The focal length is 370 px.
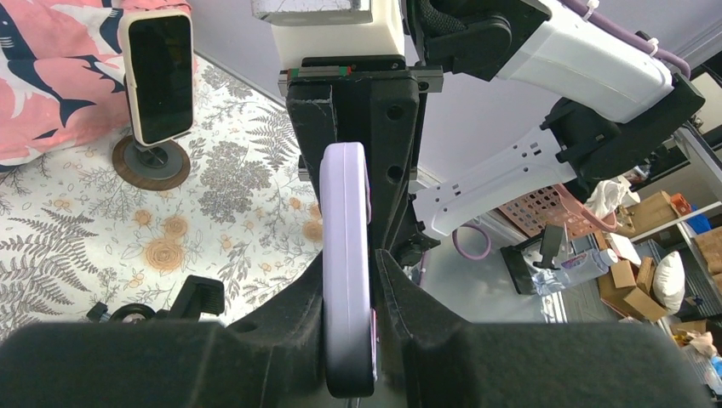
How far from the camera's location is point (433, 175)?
0.876m

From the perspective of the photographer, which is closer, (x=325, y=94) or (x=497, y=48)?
(x=325, y=94)

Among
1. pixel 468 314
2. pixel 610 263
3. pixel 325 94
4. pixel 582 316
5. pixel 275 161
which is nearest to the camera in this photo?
pixel 325 94

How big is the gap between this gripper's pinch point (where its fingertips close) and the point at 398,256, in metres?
0.391

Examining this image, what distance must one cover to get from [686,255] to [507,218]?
11.573ft

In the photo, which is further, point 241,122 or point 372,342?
point 241,122

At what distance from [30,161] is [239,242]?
25.3 cm

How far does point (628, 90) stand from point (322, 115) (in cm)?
30.0

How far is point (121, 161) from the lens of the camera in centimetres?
47.1

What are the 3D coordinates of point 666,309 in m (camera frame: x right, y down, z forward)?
(2.245, 0.756, 2.676)

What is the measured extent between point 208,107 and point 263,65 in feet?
0.565

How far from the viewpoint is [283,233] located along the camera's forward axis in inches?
22.04

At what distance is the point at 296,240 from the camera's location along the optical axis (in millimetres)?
567

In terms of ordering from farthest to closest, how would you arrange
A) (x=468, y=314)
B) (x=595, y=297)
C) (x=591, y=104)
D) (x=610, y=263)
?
1. (x=595, y=297)
2. (x=610, y=263)
3. (x=468, y=314)
4. (x=591, y=104)

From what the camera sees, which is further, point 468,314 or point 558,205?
point 558,205

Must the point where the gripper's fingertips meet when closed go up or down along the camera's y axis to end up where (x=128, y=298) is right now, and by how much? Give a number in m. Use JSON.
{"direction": "down", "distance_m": 0.082}

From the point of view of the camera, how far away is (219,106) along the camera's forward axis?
2.034 ft

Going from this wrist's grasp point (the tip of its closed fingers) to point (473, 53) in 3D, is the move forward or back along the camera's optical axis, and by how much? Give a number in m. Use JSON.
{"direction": "forward", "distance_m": 0.086}

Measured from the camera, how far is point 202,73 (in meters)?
0.639

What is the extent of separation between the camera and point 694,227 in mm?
3504

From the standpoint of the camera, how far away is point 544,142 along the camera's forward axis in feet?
1.369

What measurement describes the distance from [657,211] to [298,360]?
4.592 m

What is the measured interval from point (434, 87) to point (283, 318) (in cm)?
14.5

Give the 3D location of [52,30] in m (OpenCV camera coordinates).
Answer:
(-0.378, -0.217, 0.441)

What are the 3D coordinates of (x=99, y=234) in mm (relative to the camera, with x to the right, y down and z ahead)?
(-305, 31, 419)

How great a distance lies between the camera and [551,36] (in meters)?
0.258

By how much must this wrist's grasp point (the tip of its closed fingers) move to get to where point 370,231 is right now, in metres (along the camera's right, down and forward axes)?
(0.007, -0.006, 0.054)
